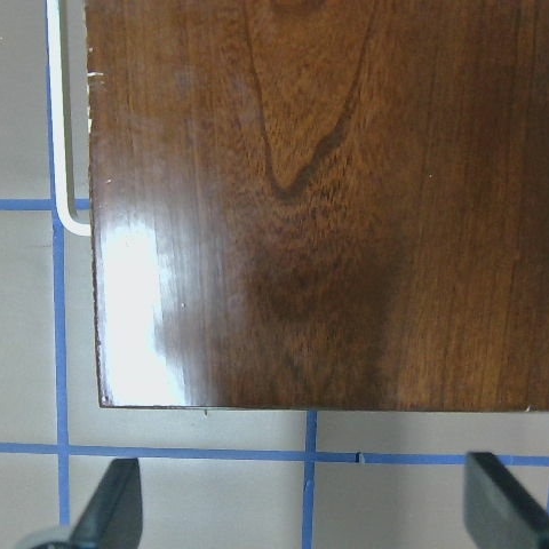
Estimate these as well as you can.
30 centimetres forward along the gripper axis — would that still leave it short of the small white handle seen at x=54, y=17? no
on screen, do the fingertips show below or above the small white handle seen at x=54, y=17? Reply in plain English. The fingertips appear below the small white handle seen at x=54, y=17 in the image.
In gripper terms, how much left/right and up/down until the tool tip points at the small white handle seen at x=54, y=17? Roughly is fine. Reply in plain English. Needs 13 centimetres left and 19 centimetres up to point at the small white handle seen at x=54, y=17.
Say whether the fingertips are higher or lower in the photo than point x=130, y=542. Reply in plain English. In the photo, the fingertips appear higher than point x=130, y=542.
